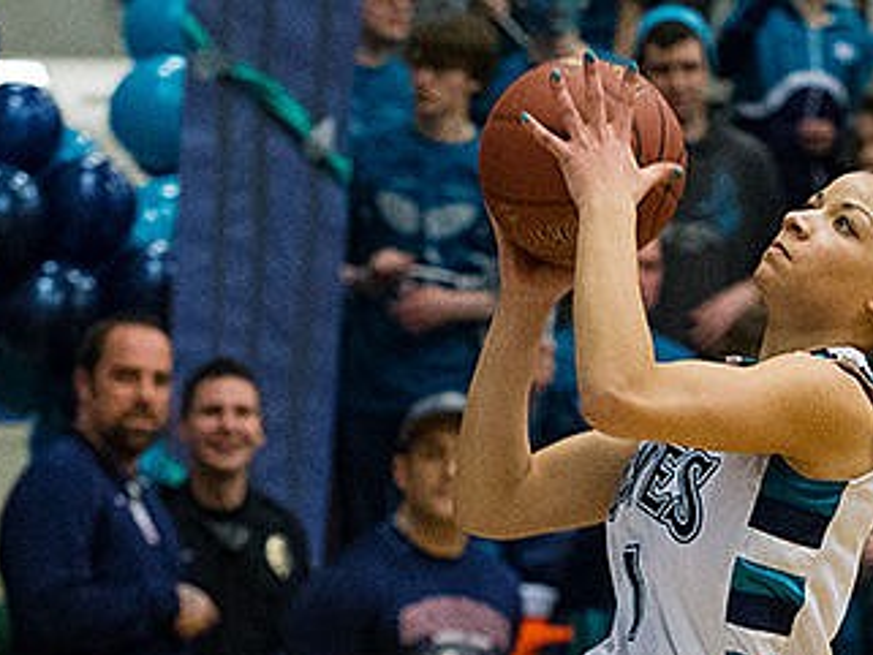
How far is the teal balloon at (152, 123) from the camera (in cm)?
1647.1
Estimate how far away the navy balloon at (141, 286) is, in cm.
1594.5
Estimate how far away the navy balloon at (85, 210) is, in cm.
1576.9
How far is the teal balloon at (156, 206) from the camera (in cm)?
1629.5
